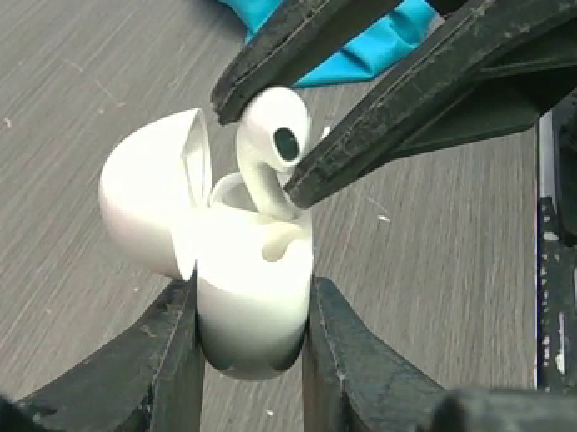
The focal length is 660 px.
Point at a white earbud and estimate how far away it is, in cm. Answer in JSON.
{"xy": [274, 127], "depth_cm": 11.4}
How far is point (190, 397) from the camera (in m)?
0.12
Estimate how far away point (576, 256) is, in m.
0.40
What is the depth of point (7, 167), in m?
0.47
